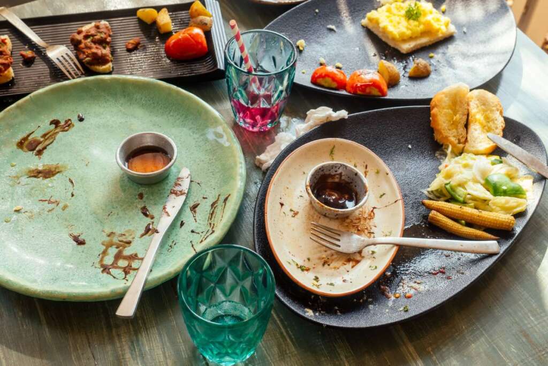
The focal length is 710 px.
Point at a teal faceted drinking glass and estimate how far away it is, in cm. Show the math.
Position in the image: (264, 79)
Endpoints: (254, 131), (265, 30)
Size in pixels = sqrt((265 - 254)^2 + (131 - 30)^2) = 102 px
True size ≈ 11.1 cm
Distance = focal length * true size / size in pixels = 710 * 11.1 / 102 = 77.3 cm
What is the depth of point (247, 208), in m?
0.723
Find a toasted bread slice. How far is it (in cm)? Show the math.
Position in the image: (410, 42)
Endpoints: (366, 25), (456, 32)
Size in pixels = sqrt((456 - 366)^2 + (32 - 25)^2) = 90 px
True size ≈ 11.7 cm
Distance = focal length * true size / size in pixels = 710 * 11.7 / 90 = 92.3 cm
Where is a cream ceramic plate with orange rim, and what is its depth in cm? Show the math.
Position in the image: (302, 213)
Endpoints: (330, 138), (333, 296)
Size in pixels = sqrt((333 - 330)^2 + (296 - 138)^2) = 158 px
True size ≈ 15.3 cm
Distance = focal length * true size / size in pixels = 710 * 15.3 / 158 = 68.8 cm
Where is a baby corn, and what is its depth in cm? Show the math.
Position in the image: (472, 215)
Endpoints: (423, 203), (514, 225)
Size in pixels = sqrt((514 - 423)^2 + (225 - 203)^2) = 94 px
True size ≈ 9.1 cm
Distance = focal length * true size / size in pixels = 710 * 9.1 / 94 = 68.7 cm
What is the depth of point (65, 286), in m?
0.626
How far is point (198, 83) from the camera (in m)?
0.847
